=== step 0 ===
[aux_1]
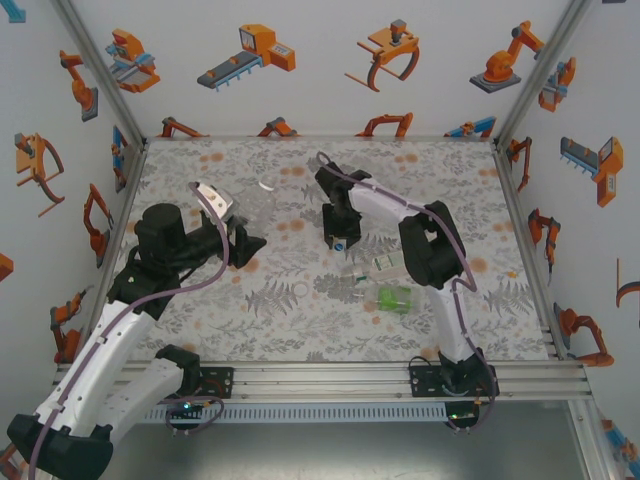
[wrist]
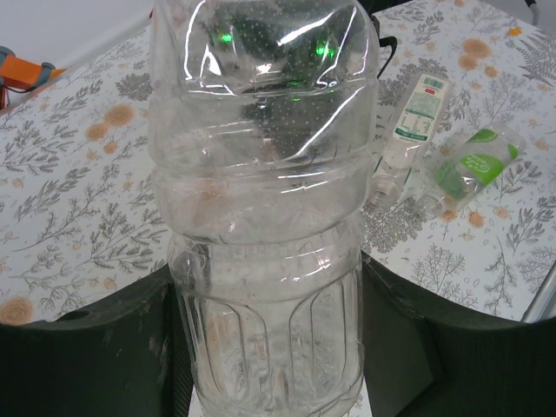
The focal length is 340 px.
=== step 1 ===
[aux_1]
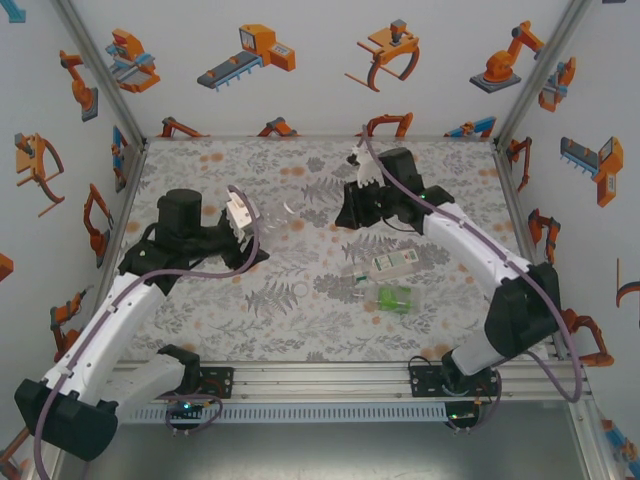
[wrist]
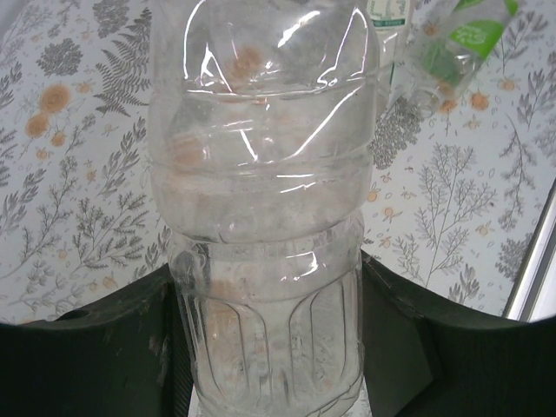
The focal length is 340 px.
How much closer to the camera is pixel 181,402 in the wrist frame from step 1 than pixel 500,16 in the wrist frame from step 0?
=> 49.5 cm.
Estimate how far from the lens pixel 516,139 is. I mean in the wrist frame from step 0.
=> 42.3 cm.
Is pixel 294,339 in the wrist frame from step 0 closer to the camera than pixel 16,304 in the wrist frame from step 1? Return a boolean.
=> True
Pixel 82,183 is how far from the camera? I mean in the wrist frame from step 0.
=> 45.4 cm.
